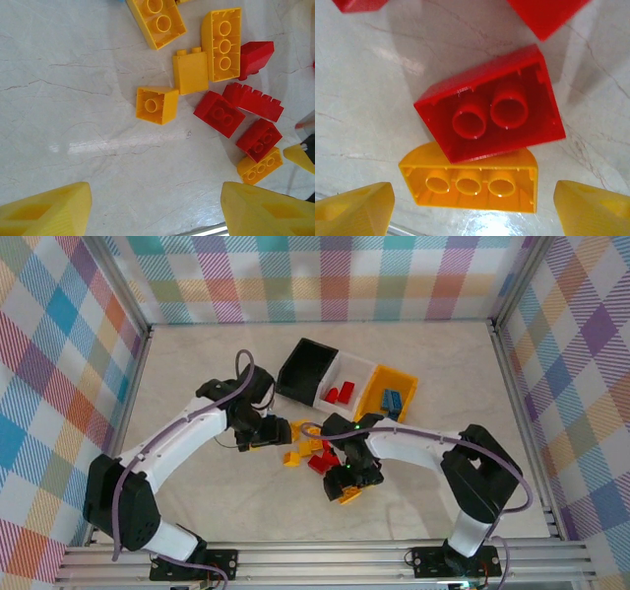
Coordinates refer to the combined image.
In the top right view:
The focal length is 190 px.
Are your fingers closer to the red brick @ (492, 105) or the yellow brick @ (472, 184)?
Answer: The yellow brick.
